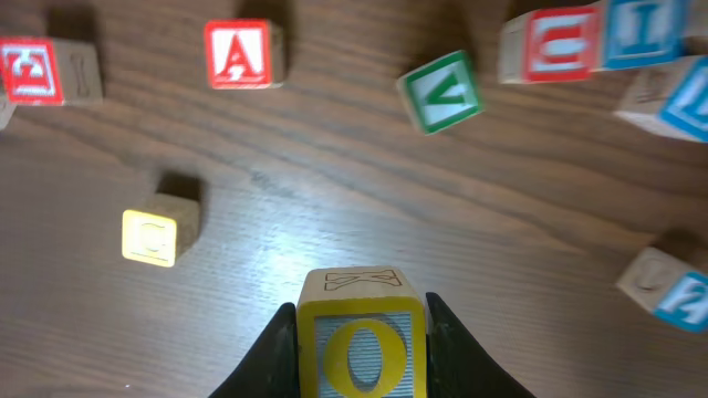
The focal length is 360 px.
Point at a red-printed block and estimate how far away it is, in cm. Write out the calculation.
Position in the image: (564, 28)
Edge pixels: (526, 44), (597, 44)
Apparent span = 597 - 526 = 71 px
Physical span ≈ 3.1 cm
Distance = focal length × physical span / apparent span = 360 × 3.1 / 71 = 15.7 cm
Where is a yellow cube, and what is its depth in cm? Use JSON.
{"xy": [160, 226], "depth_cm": 19.4}
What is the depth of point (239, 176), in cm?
21.5
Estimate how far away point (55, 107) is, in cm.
20.9
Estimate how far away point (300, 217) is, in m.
0.22
